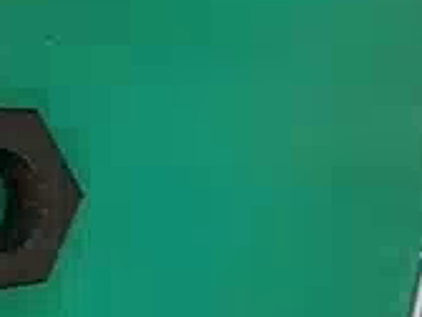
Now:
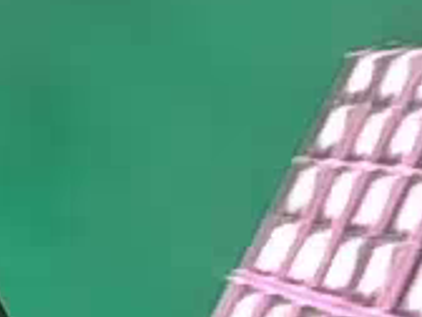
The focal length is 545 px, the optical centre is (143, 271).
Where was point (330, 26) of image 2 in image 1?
out of view
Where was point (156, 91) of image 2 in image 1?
out of view
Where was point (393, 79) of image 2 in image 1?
out of view
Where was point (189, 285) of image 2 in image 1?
out of view
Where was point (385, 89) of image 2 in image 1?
out of view
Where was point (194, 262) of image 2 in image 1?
out of view
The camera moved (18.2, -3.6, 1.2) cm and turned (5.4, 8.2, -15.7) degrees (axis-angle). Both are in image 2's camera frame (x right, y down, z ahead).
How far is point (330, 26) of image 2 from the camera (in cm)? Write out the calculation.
Same point in image 1: out of view, so can't triangulate
Depth by eye ≈ 65.3 cm
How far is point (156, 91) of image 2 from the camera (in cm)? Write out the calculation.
Same point in image 1: out of view, so can't triangulate
Depth by eye ≈ 51.2 cm
